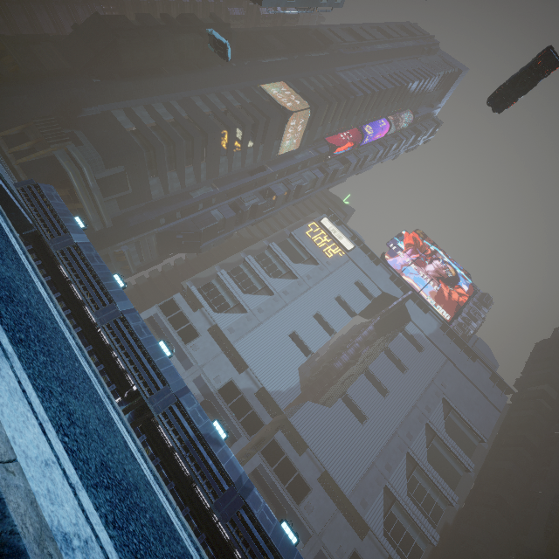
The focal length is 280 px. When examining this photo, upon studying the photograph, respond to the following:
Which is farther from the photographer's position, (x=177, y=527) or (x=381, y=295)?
(x=381, y=295)

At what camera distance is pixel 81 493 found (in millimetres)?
2232

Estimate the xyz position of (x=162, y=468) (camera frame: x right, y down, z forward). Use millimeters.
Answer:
(-5847, 9482, 14016)

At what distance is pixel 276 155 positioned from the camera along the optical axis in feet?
180

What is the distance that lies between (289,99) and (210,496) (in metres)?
57.1

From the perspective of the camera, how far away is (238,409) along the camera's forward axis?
3919 cm

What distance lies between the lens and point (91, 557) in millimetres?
1842

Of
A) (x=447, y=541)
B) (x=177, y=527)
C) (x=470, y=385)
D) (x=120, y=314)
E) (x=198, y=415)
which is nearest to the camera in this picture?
(x=177, y=527)

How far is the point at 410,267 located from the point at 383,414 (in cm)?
3171

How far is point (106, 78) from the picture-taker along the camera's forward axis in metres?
36.4

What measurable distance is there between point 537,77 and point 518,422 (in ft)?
184

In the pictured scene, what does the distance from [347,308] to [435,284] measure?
2301cm

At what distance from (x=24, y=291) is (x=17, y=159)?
37361mm

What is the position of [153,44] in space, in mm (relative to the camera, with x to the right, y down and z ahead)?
(-17032, -31648, 37719)

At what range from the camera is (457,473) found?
42.6 m

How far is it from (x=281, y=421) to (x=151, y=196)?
129 ft

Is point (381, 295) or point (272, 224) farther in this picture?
point (272, 224)

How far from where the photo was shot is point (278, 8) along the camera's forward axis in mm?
69625

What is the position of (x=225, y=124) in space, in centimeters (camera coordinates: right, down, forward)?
(-817, -2359, 4253)

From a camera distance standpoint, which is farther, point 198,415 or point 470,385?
point 470,385

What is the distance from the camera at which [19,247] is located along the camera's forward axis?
6629mm

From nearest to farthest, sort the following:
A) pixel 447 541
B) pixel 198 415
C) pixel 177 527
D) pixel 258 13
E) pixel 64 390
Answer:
pixel 64 390
pixel 177 527
pixel 198 415
pixel 447 541
pixel 258 13

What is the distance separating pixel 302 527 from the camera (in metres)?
34.5
